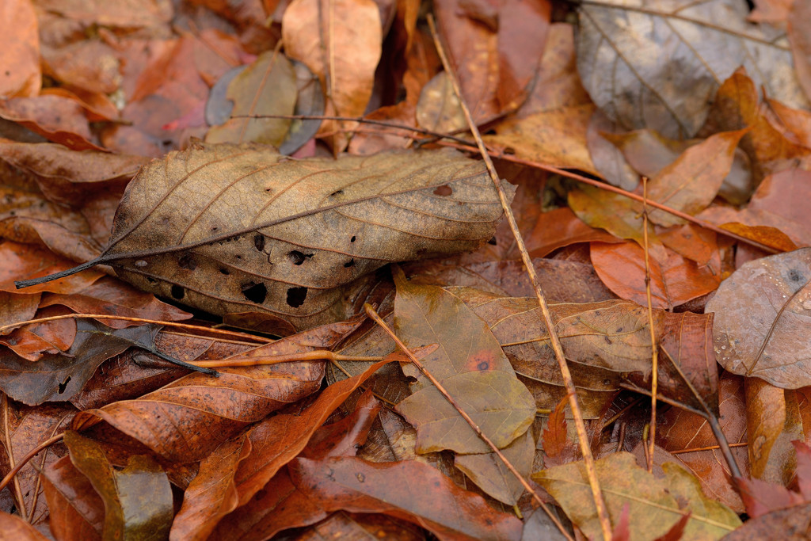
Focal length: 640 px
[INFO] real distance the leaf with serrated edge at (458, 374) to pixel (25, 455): 10 cm
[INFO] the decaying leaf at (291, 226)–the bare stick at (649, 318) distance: 9 cm
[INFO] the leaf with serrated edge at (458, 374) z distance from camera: 15 cm
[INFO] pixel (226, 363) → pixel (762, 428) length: 13 cm
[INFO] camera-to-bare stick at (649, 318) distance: 15 cm
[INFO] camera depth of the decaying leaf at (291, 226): 15 cm
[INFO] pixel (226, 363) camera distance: 15 cm
